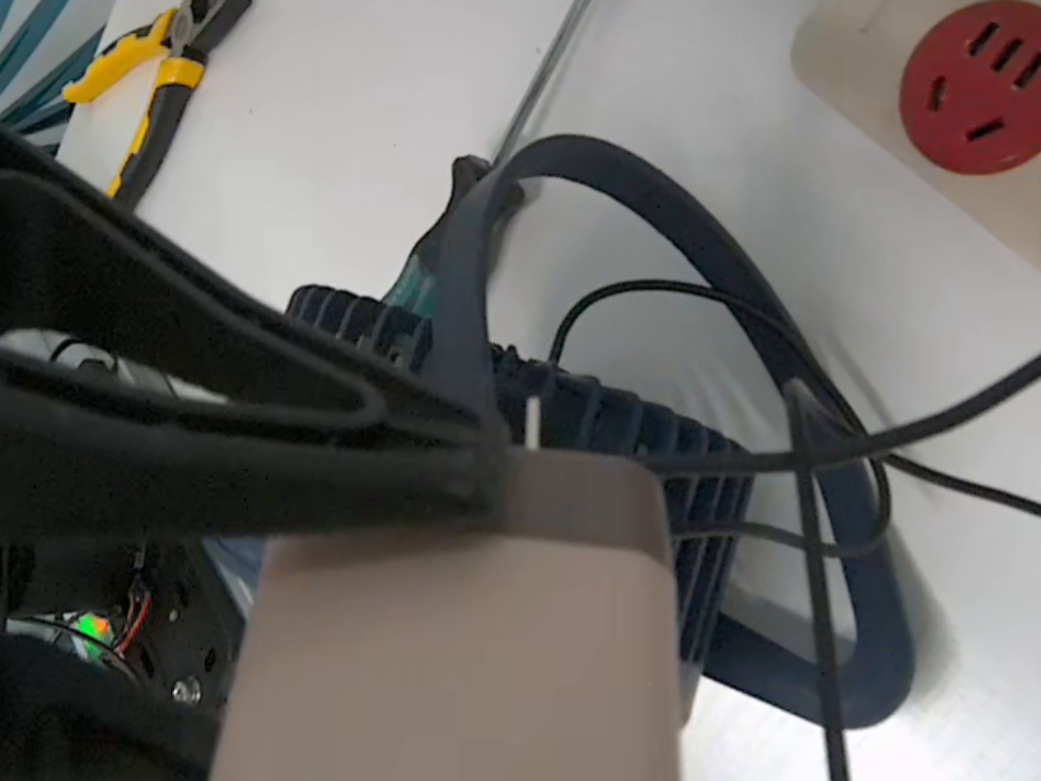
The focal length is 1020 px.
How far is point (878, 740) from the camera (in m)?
0.254
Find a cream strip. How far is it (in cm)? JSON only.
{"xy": [876, 5], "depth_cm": 24.9}
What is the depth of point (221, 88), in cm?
50.9
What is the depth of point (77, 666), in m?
0.147
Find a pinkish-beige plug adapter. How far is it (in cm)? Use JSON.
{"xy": [453, 716], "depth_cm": 8.5}
